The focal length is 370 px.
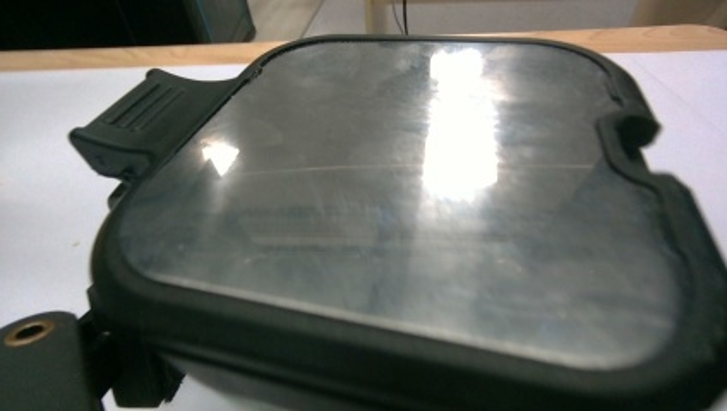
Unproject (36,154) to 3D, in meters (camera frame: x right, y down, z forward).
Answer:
(-0.191, -0.029, 0.217)

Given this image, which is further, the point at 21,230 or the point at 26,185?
the point at 26,185

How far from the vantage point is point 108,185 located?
19.2 centimetres

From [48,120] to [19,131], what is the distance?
0.054ft

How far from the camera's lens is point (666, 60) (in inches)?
8.94

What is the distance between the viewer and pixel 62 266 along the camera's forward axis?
0.517 ft

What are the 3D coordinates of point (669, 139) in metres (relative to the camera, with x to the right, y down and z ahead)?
(0.147, -0.032, 0.177)

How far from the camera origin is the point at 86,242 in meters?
0.17

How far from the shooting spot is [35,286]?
15.1 cm

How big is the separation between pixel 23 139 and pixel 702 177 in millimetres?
365

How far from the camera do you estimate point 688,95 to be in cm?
20.1

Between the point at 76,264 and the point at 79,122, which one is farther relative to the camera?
the point at 79,122

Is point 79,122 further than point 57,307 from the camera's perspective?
Yes

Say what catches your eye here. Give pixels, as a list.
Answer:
- box lid (395, 197)

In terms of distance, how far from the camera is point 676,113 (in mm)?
190

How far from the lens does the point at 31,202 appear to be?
0.19 metres

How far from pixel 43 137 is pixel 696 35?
1.484ft

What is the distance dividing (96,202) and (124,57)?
9.46 inches
